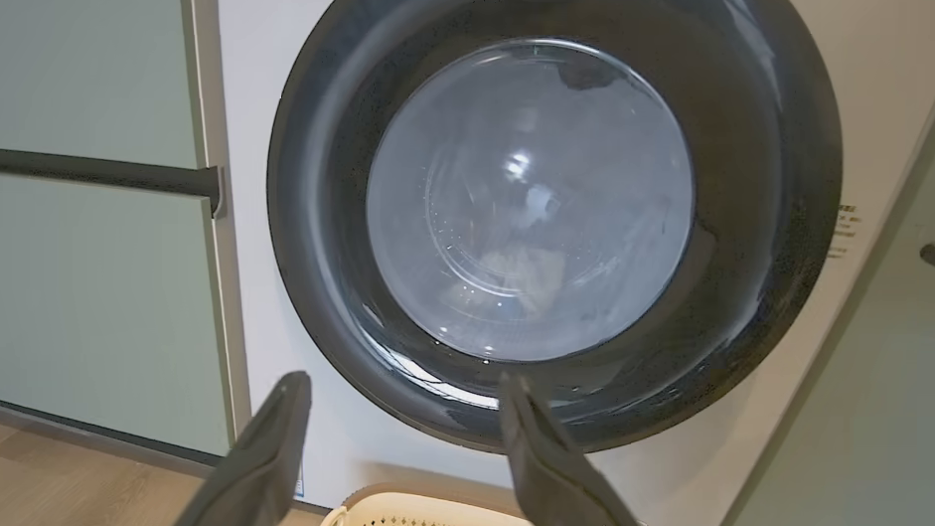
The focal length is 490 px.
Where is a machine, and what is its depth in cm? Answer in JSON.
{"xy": [402, 380], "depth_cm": 53.0}
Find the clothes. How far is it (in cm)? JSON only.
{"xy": [519, 274], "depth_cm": 49.3}
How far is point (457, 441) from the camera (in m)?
0.535
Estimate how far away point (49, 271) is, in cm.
64.6
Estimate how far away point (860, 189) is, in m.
0.372
